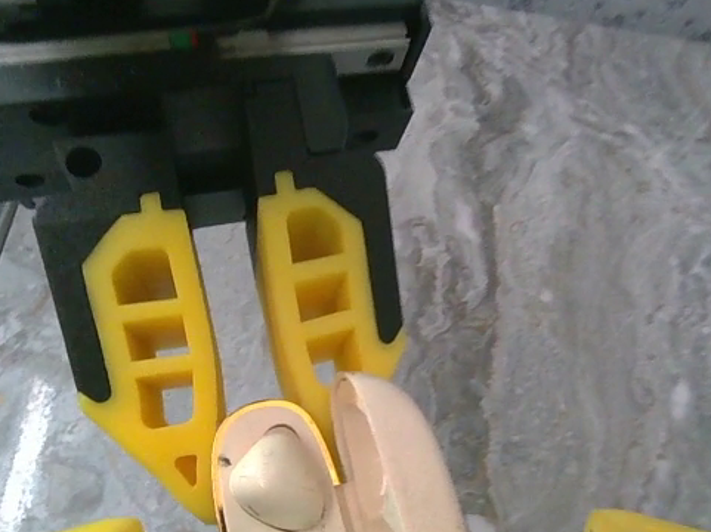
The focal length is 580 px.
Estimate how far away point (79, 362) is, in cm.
10.6
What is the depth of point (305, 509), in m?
0.099
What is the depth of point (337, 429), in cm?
10.9
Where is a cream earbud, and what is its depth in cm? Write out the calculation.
Position in the image: (280, 485)
Edge pixels: (249, 450), (319, 520)
Apparent size = √((319 - 249)² + (520 - 450)²) = 99 px
Actual size ≈ 1.7 cm
Distance from the camera = focal length · actual size / apparent size = 580 · 1.7 / 99 = 10.0 cm
